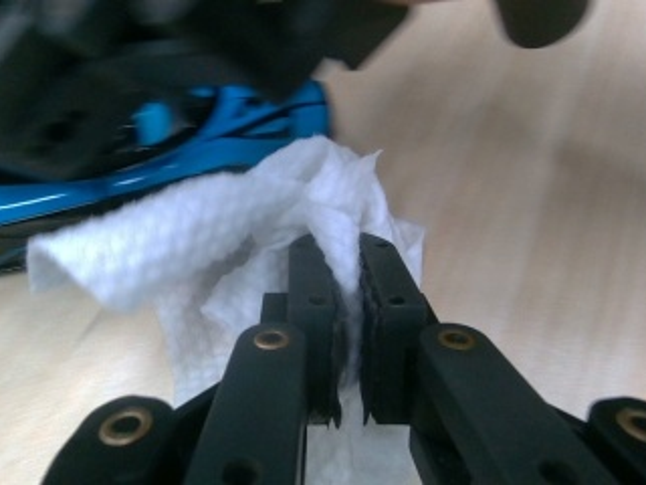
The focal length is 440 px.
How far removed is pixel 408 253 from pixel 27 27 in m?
0.093

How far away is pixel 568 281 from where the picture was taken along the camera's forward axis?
0.433ft

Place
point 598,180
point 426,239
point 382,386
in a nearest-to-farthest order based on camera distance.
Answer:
1. point 382,386
2. point 426,239
3. point 598,180

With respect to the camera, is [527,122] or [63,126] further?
[527,122]

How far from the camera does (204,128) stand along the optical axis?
0.346 feet

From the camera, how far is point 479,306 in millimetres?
124

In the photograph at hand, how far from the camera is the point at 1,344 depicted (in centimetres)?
10.0

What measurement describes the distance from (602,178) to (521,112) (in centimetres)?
3.5

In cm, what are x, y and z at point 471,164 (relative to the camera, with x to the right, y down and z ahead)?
(4.8, -2.5, 14.5)

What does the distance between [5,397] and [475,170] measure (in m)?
0.144

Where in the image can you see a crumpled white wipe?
(202, 243)

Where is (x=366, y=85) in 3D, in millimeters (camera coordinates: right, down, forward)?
(15, -55, 154)

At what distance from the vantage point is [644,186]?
154mm

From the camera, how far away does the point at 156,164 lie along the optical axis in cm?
9.9

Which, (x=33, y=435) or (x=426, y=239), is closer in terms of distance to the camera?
(x=33, y=435)

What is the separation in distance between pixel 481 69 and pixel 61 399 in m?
0.171

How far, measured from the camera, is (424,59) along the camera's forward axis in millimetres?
165

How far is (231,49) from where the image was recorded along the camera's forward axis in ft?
0.146
